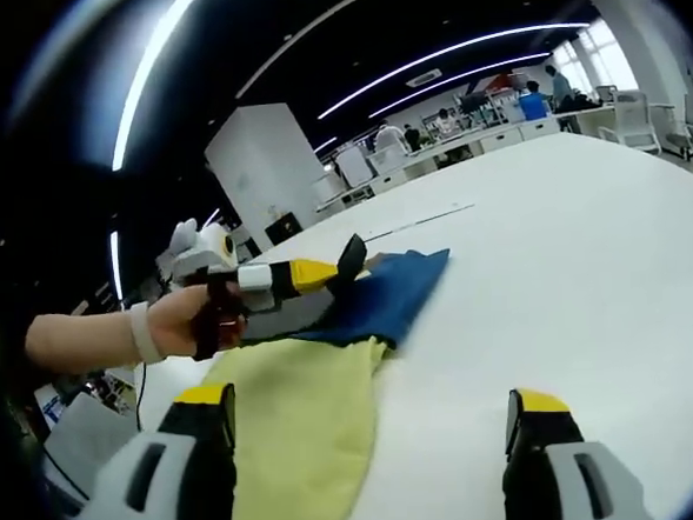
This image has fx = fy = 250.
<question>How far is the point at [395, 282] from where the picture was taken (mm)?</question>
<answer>Looks like 276 millimetres.</answer>
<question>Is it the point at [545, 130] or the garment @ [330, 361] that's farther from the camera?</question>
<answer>Farther: the point at [545, 130]</answer>
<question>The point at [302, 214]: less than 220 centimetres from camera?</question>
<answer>no</answer>
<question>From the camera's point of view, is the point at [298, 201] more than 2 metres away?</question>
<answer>yes</answer>
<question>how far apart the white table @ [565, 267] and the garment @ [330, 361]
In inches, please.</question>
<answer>Somewhere around 8.9 inches.</answer>
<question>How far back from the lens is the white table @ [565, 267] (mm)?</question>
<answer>The camera is 145 millimetres from the white table @ [565, 267].</answer>
